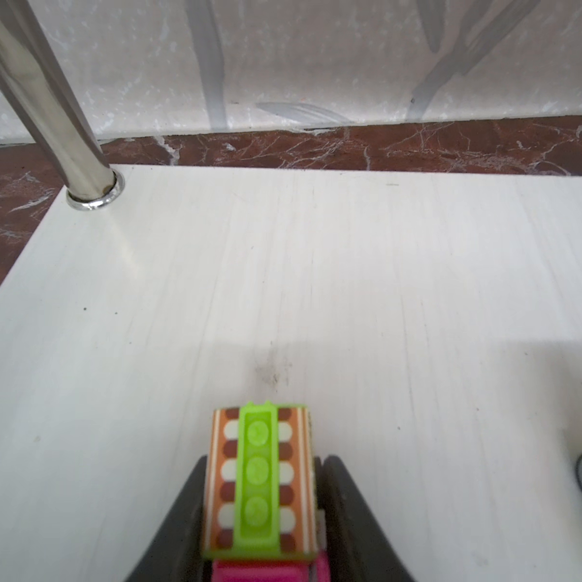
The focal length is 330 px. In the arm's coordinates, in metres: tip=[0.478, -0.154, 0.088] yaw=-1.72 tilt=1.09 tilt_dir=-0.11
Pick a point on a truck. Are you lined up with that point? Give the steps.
Truck: at (260, 484)
Going straight down, the gripper lands at: (272, 478)
Gap right in the image: about -0.003 m
Gap up in the image: about -0.003 m
Image right, in the arm's axes = (cos(yaw), sin(yaw)) = (cos(-1.72), sin(-1.72)) = (-0.149, -0.989)
Image up, in the arm's axes = (-sin(yaw), cos(yaw)) = (0.989, -0.149)
Move = gap right * image right + gap up * image up = -0.003 * (-0.149, -0.989) + (-0.003) * (0.989, -0.149) = (-0.003, 0.003) m
Goal = tip + move = (0.478, -0.154) + (-0.003, 0.003) = (0.475, -0.151) m
Distance to move = sqrt((-0.003)^2 + 0.003^2) = 0.004 m
Lined up (within 0.02 m)? 0.004 < 0.02, so yes
